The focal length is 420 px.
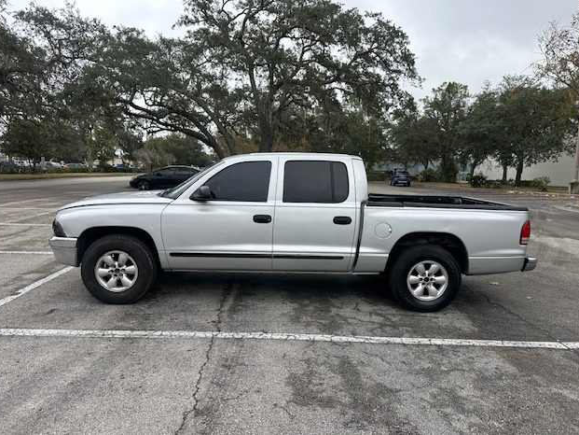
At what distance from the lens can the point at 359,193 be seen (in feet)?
16.0

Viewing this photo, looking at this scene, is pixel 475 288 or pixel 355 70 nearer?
pixel 475 288

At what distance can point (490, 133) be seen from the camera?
3491cm

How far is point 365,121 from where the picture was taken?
5750 centimetres

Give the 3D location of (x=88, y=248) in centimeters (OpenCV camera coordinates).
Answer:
(-234, 36, 483)

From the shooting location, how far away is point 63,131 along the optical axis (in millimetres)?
35952

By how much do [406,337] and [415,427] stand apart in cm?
150

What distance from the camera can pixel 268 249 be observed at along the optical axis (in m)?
4.79

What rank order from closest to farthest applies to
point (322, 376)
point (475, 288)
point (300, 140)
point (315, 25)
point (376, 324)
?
point (322, 376), point (376, 324), point (475, 288), point (315, 25), point (300, 140)

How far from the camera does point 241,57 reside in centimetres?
2425

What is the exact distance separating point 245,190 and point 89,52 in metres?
26.0

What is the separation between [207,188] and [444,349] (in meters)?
2.95

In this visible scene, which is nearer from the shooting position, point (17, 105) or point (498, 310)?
point (498, 310)

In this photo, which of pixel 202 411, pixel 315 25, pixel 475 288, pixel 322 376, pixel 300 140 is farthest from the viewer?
pixel 300 140

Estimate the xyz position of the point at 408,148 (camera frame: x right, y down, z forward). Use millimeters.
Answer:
(13364, -7679, 46732)

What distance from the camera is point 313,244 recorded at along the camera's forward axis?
15.8 feet

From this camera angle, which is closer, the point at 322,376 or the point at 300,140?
the point at 322,376

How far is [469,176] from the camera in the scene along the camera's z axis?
138 ft

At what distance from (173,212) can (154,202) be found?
0.29 m

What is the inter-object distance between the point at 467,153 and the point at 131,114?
94.1 ft

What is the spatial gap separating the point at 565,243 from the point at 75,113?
82.2 feet

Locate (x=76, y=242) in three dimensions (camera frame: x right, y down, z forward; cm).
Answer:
(-244, 28, 477)

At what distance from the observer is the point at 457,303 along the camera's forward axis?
5317mm
